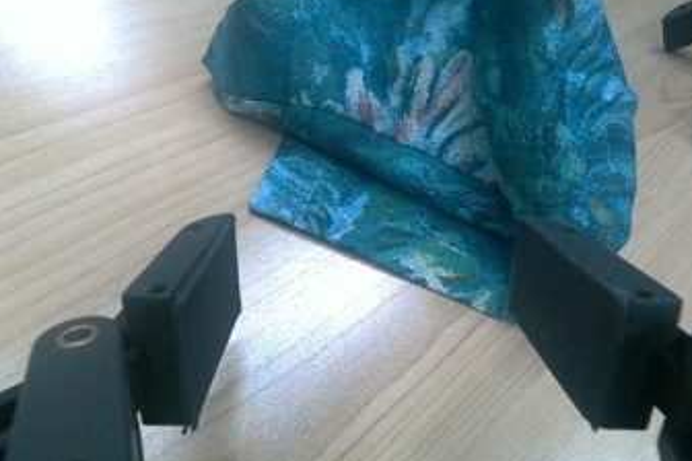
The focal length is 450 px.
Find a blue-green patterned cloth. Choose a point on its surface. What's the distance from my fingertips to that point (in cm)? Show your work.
Where the fingertips would meet: pixel (373, 253), depth: about 11.4 cm
Blue-green patterned cloth: pixel (443, 91), depth: about 16.1 cm
Forward = object depth - fingertip depth = 16.1 - 11.4 = 4.7 cm
Right of the fingertips: about 3.0 cm
Down from the fingertips: about -5.5 cm
Straight-line distance = sqrt(forward^2 + right^2 + down^2) = sqrt(4.7^2 + 3.0^2 + (-5.5)^2) = 7.8 cm
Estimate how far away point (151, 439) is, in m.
0.108
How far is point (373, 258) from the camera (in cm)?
14.5
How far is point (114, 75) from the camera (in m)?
0.177
